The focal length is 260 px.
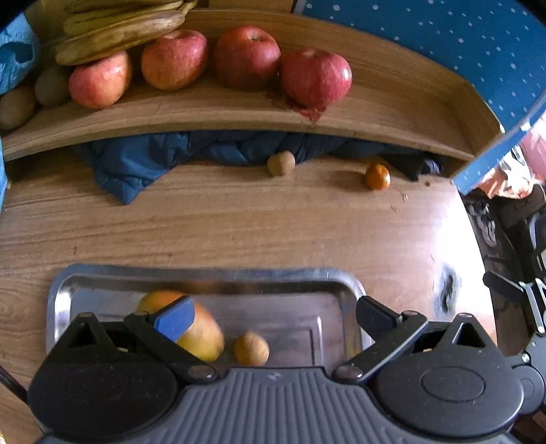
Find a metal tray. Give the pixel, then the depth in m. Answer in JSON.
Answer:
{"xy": [205, 272], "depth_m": 0.206}

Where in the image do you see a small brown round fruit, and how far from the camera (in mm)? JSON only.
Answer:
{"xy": [250, 348], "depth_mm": 184}

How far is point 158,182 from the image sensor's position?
0.244 meters

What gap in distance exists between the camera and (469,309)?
26.2 cm

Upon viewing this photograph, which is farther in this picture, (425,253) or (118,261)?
(425,253)

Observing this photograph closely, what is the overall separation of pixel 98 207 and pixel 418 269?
0.369m

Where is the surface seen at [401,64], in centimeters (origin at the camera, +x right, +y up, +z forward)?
(16.9, 23.0, 24.9)

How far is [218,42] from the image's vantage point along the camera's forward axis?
18.1 centimetres

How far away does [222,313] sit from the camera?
0.689 feet

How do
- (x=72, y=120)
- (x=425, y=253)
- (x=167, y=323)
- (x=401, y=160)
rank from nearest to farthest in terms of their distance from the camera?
(x=167, y=323), (x=72, y=120), (x=425, y=253), (x=401, y=160)

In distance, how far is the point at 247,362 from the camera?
0.602ft

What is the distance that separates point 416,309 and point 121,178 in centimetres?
34.8

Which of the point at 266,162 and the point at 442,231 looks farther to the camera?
the point at 442,231

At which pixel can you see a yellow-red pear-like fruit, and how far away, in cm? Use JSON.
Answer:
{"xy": [201, 334], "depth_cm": 16.5}

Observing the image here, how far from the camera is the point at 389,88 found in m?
0.282

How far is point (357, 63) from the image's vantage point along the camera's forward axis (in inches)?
9.94

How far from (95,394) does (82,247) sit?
8.79 inches

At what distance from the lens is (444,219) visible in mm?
306

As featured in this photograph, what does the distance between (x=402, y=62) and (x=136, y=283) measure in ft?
1.319

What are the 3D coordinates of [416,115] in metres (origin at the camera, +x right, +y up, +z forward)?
(0.191, 0.164, 0.275)
